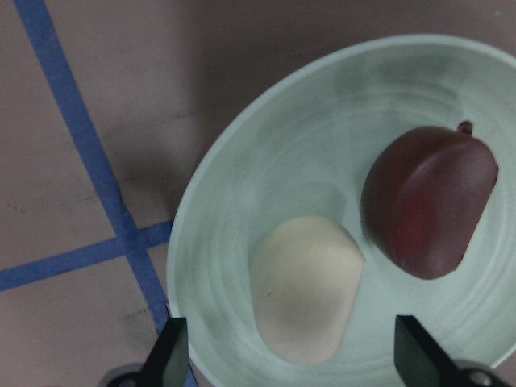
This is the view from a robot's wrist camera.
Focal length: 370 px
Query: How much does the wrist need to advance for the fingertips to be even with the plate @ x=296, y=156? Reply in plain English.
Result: The forward distance from the fingertips along the gripper's axis to the plate @ x=296, y=156 is 1.4 centimeters.
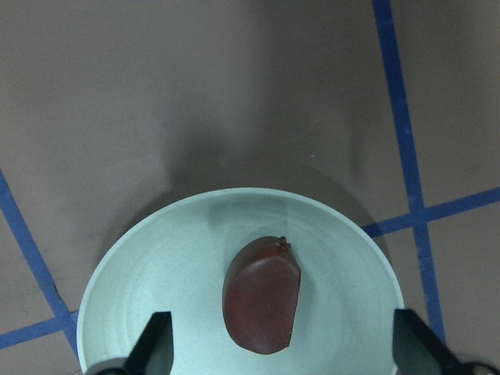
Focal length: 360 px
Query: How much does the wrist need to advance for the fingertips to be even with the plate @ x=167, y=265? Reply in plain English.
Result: The forward distance from the fingertips along the gripper's axis to the plate @ x=167, y=265 is 6.8 centimeters.
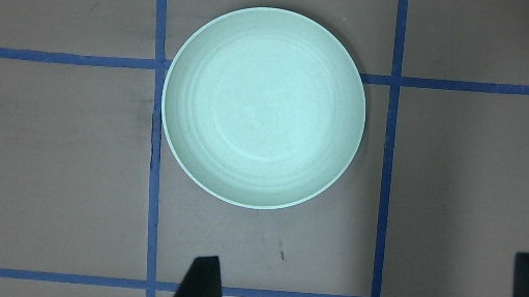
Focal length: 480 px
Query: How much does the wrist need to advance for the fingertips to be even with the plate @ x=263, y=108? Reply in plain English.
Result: The forward distance from the fingertips along the gripper's axis to the plate @ x=263, y=108 is 33.5 centimeters.
